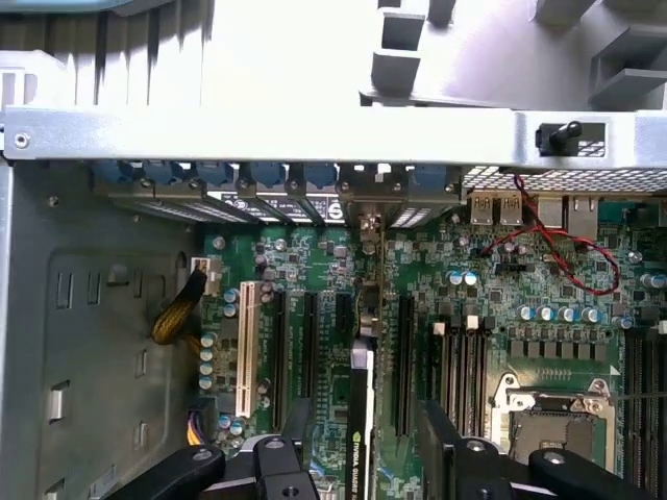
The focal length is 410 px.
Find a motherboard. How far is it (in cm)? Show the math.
Location: (320, 315)
Edge pixels: (199, 362), (651, 345)
Size in the image = √((651 − 199)² + (362 − 345)²) = 452 px
Actual size ≈ 29.0 cm
Depth = focal length × actual size ÷ size in the image = 410 × 29.0 ÷ 452 = 26.3 cm
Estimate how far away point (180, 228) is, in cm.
25.8
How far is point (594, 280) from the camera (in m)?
0.262
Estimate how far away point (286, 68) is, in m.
0.298
